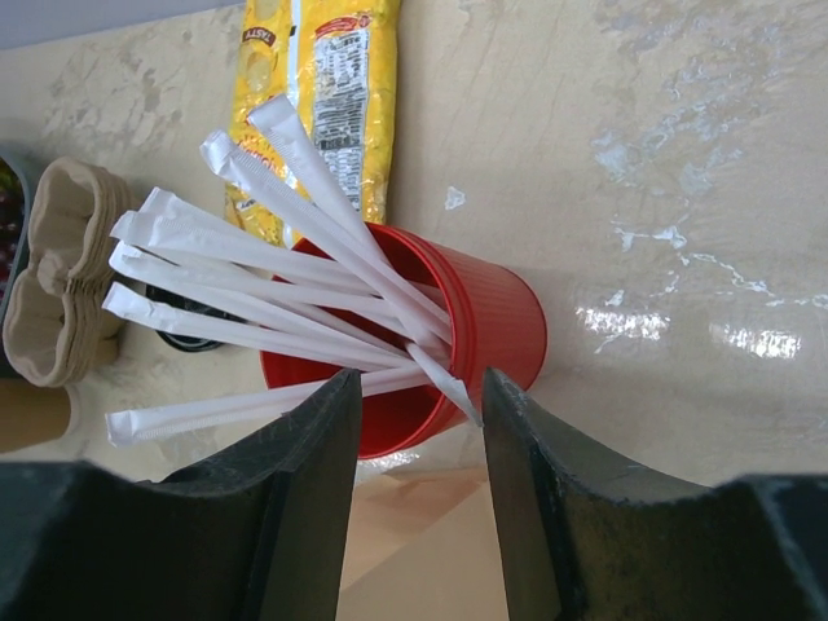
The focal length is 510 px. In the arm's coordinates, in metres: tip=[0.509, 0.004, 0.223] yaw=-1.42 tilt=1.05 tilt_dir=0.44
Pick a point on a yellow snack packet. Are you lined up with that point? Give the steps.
Yellow snack packet: pixel (326, 52)
Where the gripper would land, going straight down: (560, 375)
Gap right in the image ≈ -0.160 m
Gap up in the image ≈ 0.246 m
Image right, in the arm's axes = (cos(yaw), sin(yaw)) = (cos(-1.42), sin(-1.42)) = (0.150, -0.989)
Image up, in the arm's axes = (-sin(yaw), cos(yaw)) = (0.989, 0.150)
Move = gap right × image right + gap up × image up = -0.160 × (0.150, -0.989) + 0.246 × (0.989, 0.150) = (0.219, 0.195) m
New position = tip + move = (0.509, 0.004) + (0.219, 0.195) = (0.728, 0.199) m
Distance to move = √(0.219² + 0.195²) = 0.293 m
Lined up (within 0.02 m)? 0.293 ≥ 0.02, so no
